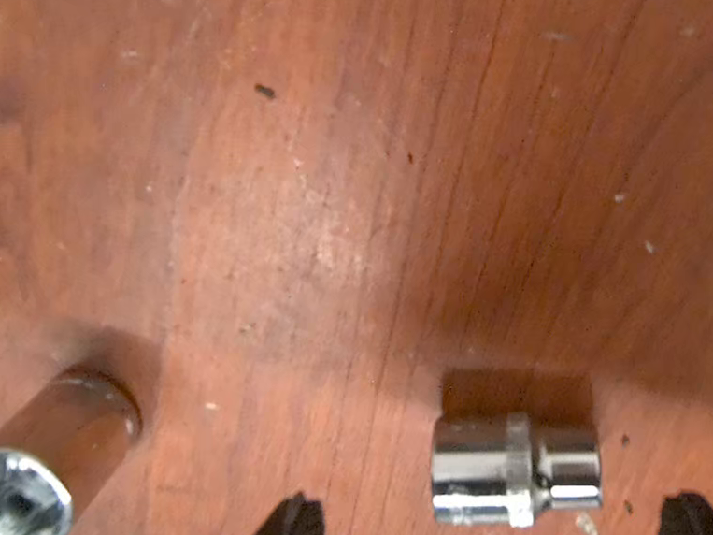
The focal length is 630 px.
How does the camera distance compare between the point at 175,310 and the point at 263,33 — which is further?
the point at 175,310

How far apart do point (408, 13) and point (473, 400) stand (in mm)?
66

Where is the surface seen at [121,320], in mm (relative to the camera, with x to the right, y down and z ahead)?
(-41, 8, 131)

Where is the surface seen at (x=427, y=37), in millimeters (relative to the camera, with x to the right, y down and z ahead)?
(11, -33, 94)

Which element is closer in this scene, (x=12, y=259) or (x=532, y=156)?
(x=532, y=156)

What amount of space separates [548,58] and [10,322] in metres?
0.109

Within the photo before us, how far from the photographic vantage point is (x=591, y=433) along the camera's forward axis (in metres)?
0.108

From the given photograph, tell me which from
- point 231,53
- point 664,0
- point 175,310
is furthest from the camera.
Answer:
point 175,310

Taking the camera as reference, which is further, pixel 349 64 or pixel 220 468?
pixel 220 468

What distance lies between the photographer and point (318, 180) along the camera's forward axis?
0.357 feet

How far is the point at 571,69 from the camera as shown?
90 millimetres

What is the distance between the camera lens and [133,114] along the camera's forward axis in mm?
113

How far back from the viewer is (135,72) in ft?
0.359

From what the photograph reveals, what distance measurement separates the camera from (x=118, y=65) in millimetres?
110

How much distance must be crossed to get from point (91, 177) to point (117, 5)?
1.12 inches

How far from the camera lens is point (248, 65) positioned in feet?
0.341

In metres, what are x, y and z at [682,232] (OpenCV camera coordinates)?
(0.054, -0.005, 0.096)

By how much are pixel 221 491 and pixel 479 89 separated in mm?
93

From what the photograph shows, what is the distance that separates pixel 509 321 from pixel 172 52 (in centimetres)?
6.9

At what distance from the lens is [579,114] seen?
92 mm

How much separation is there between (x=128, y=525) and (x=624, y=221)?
0.385 feet

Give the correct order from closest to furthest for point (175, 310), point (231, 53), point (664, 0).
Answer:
point (664, 0), point (231, 53), point (175, 310)

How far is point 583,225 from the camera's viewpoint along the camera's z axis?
0.327 ft
